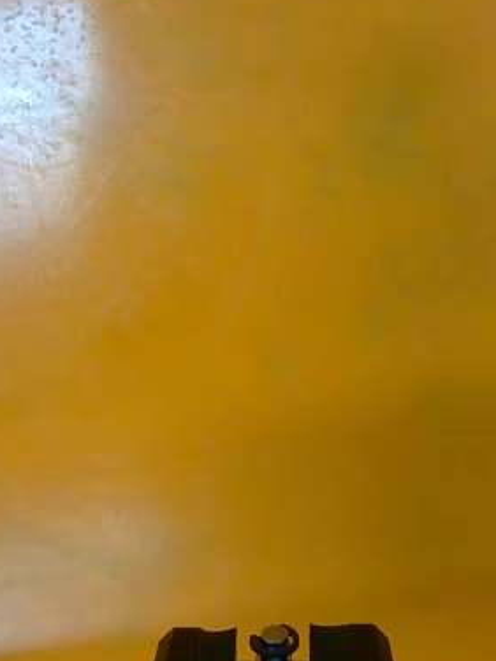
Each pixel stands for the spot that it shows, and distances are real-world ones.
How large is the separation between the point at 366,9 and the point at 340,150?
0.03 metres

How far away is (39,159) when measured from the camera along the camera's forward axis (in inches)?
6.60

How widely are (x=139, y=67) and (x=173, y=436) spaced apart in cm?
9.4

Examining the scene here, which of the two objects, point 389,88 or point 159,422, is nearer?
point 389,88

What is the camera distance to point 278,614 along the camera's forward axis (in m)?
0.20

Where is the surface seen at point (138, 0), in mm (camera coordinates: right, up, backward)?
(-25, 76, -159)

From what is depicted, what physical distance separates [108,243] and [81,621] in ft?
0.36

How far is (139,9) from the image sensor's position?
0.524ft

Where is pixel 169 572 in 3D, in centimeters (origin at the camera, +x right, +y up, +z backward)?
(-2.2, -6.9, -19.8)

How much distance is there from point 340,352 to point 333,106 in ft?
0.20

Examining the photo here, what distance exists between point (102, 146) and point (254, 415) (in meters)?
0.08

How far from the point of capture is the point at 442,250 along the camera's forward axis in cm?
17.6

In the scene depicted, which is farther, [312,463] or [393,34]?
[312,463]

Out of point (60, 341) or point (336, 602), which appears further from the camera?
point (336, 602)

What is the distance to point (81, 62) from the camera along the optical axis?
16.2 centimetres

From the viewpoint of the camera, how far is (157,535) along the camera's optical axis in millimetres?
195

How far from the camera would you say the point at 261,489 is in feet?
0.63

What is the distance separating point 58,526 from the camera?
19.3cm

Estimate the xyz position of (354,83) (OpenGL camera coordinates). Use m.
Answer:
(0.026, 0.060, -0.165)

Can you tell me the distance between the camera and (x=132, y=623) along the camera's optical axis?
0.20 m

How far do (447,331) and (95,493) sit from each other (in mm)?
105
